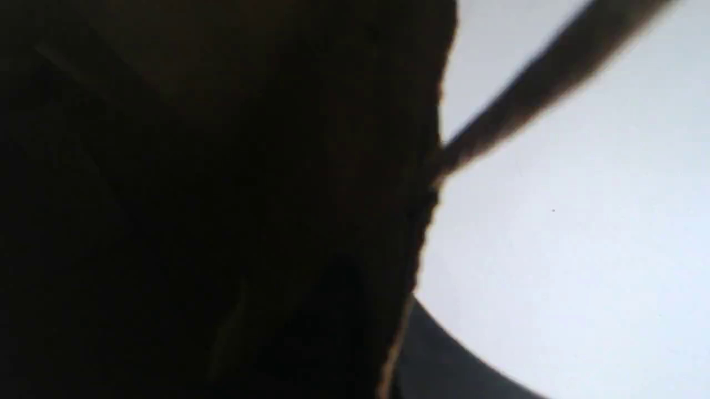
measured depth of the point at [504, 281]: 25.1 cm
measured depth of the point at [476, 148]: 24.9 cm
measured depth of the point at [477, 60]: 24.5 cm
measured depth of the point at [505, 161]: 24.7 cm
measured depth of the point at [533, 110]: 24.2 cm
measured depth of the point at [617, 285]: 24.0 cm
